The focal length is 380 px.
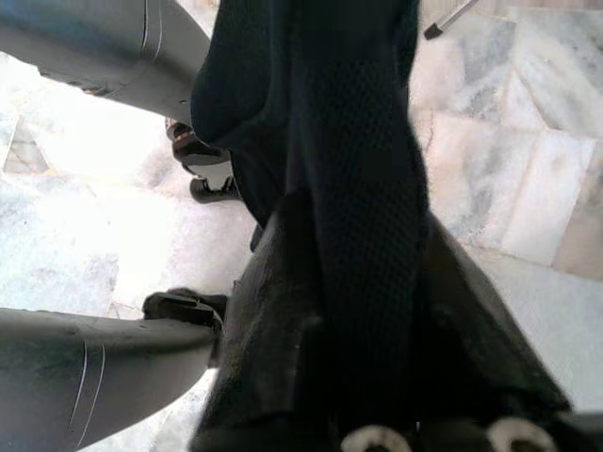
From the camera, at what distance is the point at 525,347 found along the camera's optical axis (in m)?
0.068

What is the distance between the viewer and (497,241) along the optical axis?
30.70 inches

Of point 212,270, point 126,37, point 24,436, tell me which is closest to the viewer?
point 24,436

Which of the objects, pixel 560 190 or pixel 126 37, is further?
pixel 560 190

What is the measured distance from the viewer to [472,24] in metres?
0.859

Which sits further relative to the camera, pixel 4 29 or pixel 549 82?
pixel 549 82

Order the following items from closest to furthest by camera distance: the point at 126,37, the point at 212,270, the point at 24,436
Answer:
the point at 24,436 < the point at 126,37 < the point at 212,270

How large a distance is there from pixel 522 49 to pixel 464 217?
0.417 metres

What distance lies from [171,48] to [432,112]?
67.6 cm

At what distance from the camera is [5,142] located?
2.618ft

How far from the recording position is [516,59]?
844 mm

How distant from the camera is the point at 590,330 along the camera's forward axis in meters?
0.752

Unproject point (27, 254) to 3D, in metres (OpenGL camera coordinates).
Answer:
(-0.557, -0.066, -0.765)

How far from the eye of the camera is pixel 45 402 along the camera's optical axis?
0.635 feet

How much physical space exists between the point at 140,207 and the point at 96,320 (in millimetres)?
546

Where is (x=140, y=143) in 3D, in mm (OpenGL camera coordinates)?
(-332, 161, -777)

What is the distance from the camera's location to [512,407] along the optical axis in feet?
0.198

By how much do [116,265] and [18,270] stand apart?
0.674 feet

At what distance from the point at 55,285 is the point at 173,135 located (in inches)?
21.70

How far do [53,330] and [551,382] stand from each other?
24.1 centimetres

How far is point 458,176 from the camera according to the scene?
0.801m

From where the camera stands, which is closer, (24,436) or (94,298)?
(24,436)

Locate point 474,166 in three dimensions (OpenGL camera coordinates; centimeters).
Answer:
(36.4, 11.9, -80.3)
